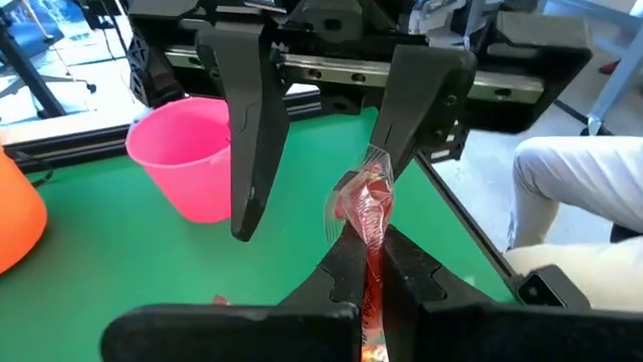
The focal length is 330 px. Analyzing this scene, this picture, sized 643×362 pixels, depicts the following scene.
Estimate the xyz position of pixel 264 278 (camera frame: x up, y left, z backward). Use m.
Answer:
(-0.106, 0.068, -0.370)

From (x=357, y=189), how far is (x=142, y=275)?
14.52 inches

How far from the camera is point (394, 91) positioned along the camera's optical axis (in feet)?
0.384

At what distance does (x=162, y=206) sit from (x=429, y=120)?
1.375 ft

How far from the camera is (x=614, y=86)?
5.175ft

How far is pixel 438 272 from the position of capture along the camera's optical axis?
6.9 centimetres

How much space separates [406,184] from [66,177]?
20.51 inches

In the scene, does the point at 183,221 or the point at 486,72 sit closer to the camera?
the point at 486,72

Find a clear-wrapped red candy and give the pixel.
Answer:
(364, 201)

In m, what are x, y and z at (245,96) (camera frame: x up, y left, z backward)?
(0.034, 0.031, -0.127)

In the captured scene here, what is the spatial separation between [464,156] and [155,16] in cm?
177.7

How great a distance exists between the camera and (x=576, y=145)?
0.705 meters

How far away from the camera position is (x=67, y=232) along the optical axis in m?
0.427

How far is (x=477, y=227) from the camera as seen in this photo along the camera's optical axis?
0.406 m

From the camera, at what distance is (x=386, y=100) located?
0.118 m

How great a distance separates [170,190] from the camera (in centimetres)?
38.4

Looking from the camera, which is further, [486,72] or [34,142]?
[34,142]

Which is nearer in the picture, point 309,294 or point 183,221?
point 309,294
